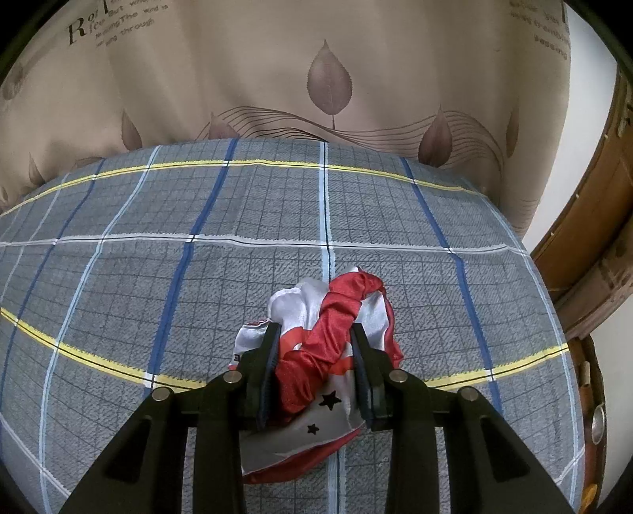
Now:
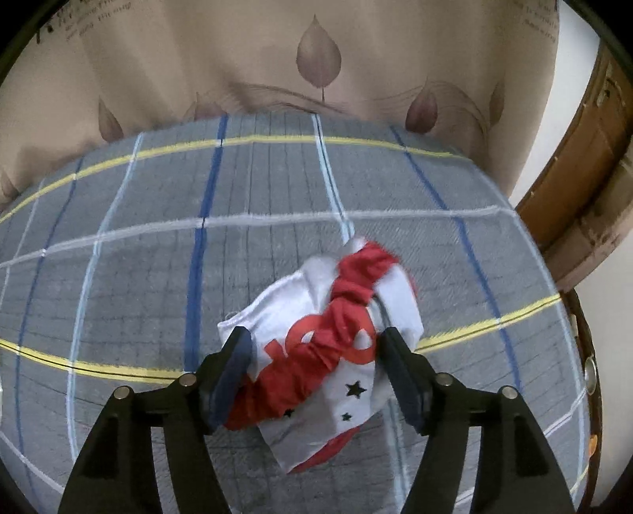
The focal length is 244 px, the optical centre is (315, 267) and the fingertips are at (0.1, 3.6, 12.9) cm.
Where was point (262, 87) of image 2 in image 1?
[273, 112]
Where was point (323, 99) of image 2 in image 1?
[333, 127]
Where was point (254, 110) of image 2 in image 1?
[265, 134]
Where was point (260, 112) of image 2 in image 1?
[269, 137]
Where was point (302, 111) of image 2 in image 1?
[312, 138]
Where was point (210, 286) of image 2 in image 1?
[185, 299]
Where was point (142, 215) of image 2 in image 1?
[143, 224]
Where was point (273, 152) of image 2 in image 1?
[274, 178]
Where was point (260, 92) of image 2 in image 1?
[272, 117]
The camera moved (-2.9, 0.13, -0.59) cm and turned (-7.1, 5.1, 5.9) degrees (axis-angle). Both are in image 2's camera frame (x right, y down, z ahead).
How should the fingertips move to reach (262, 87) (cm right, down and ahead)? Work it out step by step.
Match in image 1: (273, 112)
Lens distortion: large, but it has little effect on this depth
With the camera's turn undone = (273, 112) rotated by (7.1, -5.1, -5.9) degrees = (226, 68)
Disparity in x = 226 - 262 = -36 px
Pixels from centre = 226 - 315 = -89 px
Depth = (focal length * move right - pixels from centre * move ahead) / disparity = (244 * (-2.9) - (-89) * (-0.59)) / (-36) = (-707.6 - 52.51) / (-36) = -760.11 / (-36) = 21.1 cm
Right of the camera ≈ -5.9 cm
Down from the camera ≈ -20.0 cm
From the fingertips = (right, down, depth) - fingertips = (-5.9, -20.0, 21.1) - (0.1, 3.6, 12.9) = (-6.0, -23.6, 8.2) cm
Is that point where the fingertips would close? no
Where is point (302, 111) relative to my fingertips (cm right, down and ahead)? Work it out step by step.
Match in image 1: (312, 138)
Lens distortion: large, but it has little effect on this depth
With the camera's turn undone = (312, 138) rotated by (7.1, -5.1, -5.9) degrees = (273, 97)
Disparity in x = 273 - 302 = -29 px
Pixels from centre = 273 - 315 = -42 px
Depth = (focal length * move right - pixels from centre * move ahead) / disparity = (244 * (-2.9) - (-42) * (-0.59)) / (-29) = (-707.6 - 24.78) / (-29) = -732.38 / (-29) = 25.3 cm
Right of the camera ≈ -1.6 cm
Down from the camera ≈ -19.1 cm
From the fingertips = (right, down, depth) - fingertips = (-1.6, -19.1, 25.3) - (0.1, 3.6, 12.9) = (-1.7, -22.7, 12.4) cm
Is that point where the fingertips would close? no
